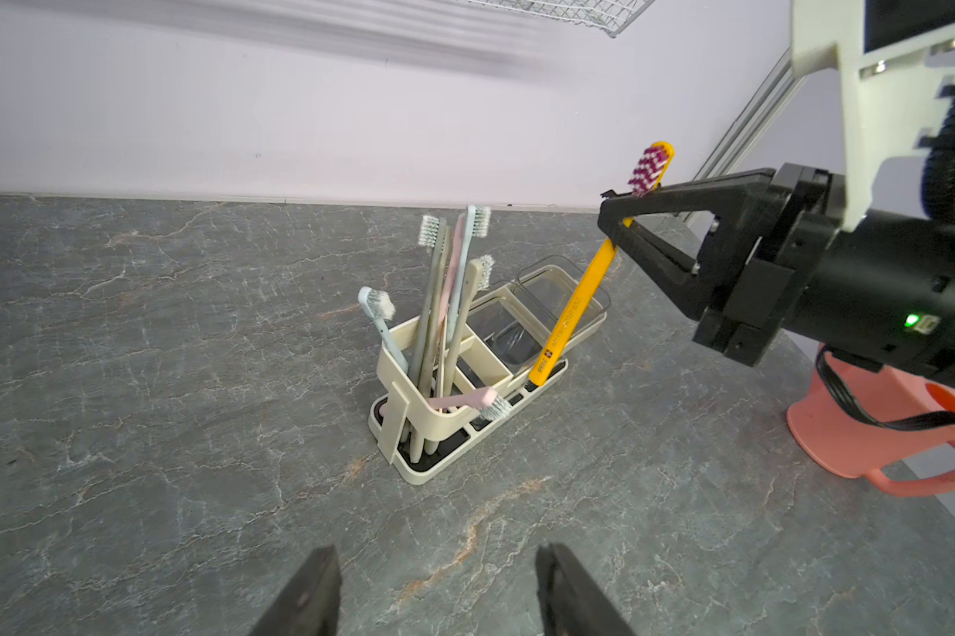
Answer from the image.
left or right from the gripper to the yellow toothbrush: Right
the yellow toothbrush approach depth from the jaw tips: 16 cm
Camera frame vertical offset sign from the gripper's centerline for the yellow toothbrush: Up
